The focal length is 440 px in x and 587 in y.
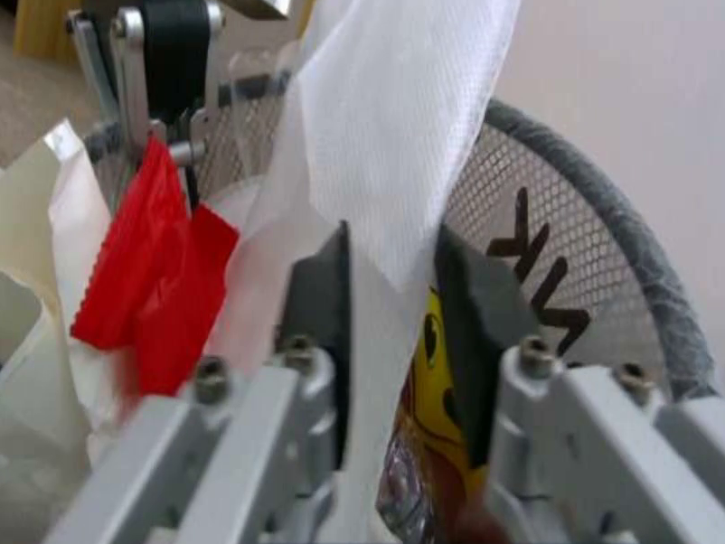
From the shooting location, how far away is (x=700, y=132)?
3.451ft

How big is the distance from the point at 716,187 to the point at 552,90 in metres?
0.433

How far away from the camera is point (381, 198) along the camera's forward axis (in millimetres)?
132

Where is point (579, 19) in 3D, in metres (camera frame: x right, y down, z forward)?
(0.520, -0.453, 1.042)

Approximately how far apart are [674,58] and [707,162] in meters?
0.208

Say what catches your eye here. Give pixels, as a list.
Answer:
- red wrapper (153, 269)
- bin (622, 232)
- slipper (405, 70)

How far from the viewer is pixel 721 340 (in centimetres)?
113.0

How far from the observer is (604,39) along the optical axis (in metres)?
1.043

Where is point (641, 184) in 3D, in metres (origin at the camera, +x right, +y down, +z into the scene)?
(0.698, -0.164, 1.096)

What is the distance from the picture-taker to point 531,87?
1.093 meters

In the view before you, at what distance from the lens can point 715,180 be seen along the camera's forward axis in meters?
1.067

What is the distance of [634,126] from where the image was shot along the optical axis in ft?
3.519

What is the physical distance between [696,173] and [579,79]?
13.13 inches

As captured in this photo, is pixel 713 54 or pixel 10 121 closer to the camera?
pixel 10 121

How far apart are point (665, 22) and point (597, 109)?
198 millimetres

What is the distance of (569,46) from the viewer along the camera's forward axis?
106.0 cm

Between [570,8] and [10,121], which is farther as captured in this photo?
[570,8]
